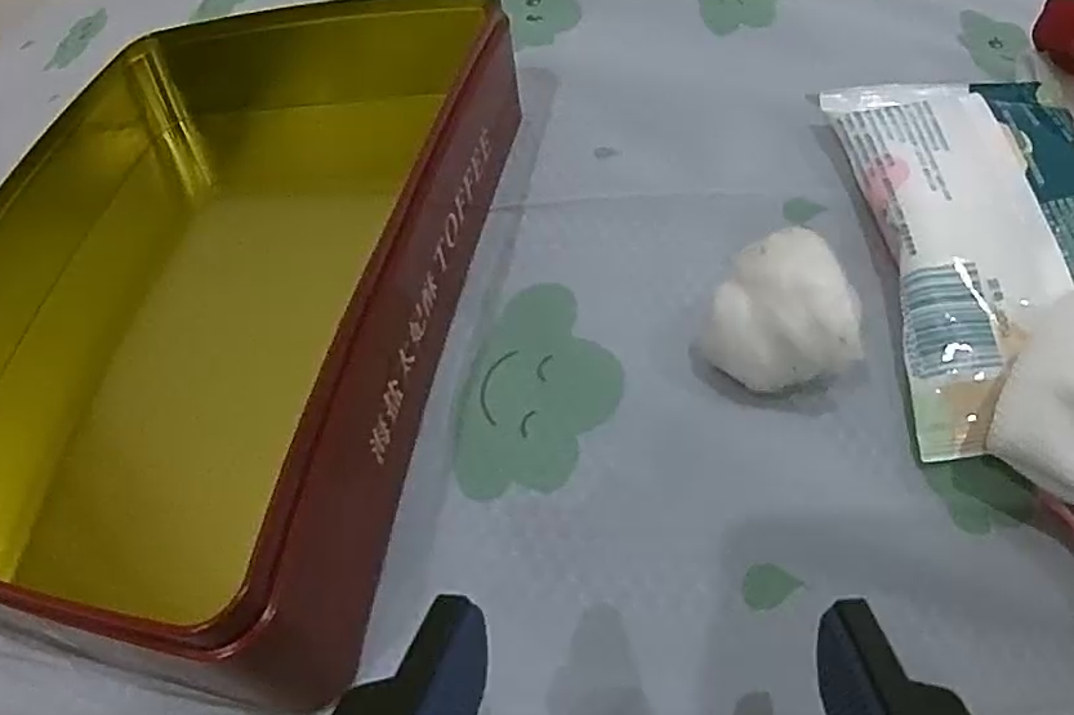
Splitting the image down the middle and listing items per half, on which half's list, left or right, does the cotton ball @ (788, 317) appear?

right

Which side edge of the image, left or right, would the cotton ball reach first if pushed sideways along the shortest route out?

right

